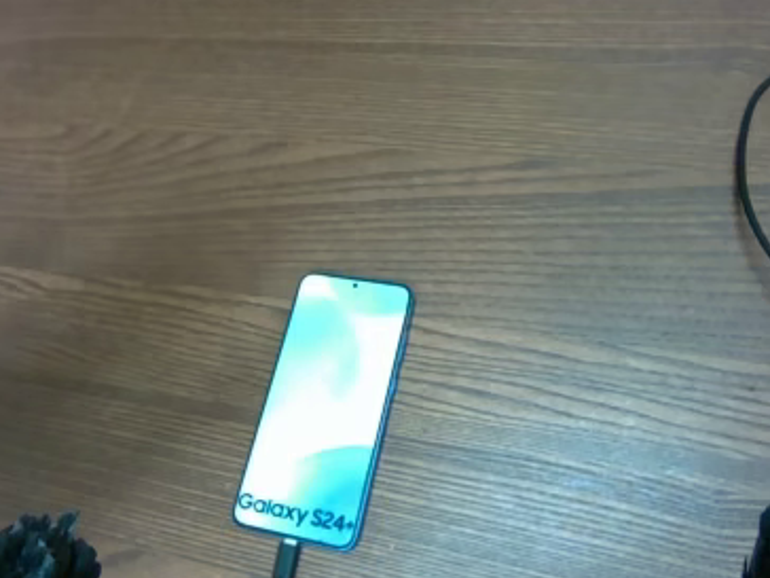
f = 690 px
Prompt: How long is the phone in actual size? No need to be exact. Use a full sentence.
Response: In real life, the phone is about 16 centimetres long.

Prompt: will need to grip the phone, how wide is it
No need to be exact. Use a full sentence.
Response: The real-world width of the phone is close to 8 centimetres.

